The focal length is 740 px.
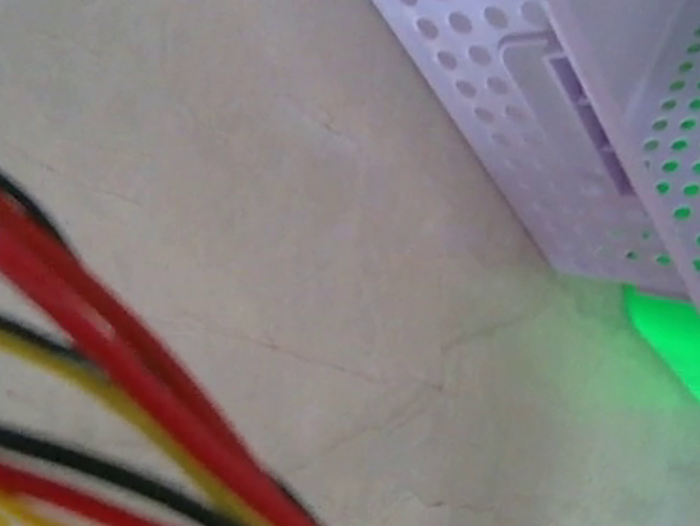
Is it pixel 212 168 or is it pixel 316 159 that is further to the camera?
pixel 316 159

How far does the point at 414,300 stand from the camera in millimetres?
306

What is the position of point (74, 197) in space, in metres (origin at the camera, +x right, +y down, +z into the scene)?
(-0.076, -0.018, 0.206)

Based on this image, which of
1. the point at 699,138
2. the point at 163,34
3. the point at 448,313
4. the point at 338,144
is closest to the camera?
the point at 163,34

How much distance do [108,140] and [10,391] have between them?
0.073 metres

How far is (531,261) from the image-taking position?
362 mm

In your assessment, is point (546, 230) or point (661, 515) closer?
point (546, 230)

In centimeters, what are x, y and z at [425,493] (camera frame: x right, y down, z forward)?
(3.3, 10.1, 32.3)

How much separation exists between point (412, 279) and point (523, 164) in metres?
0.066

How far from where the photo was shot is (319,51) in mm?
260

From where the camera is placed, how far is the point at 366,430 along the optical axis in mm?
294

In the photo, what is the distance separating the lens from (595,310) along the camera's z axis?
41.1cm

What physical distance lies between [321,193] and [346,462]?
0.346 feet

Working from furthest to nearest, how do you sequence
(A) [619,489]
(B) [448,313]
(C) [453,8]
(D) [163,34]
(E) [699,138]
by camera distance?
(A) [619,489]
(E) [699,138]
(B) [448,313]
(C) [453,8]
(D) [163,34]

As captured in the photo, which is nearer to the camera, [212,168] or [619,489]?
[212,168]

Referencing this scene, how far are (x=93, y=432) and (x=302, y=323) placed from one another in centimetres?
8.1

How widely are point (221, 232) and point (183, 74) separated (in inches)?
1.98

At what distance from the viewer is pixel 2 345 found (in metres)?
0.197

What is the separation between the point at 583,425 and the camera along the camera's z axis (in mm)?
415

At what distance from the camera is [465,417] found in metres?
0.337

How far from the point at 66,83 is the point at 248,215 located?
70 mm

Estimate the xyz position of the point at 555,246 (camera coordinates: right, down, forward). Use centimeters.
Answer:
(9.8, -0.8, 35.0)

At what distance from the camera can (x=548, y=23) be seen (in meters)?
0.223
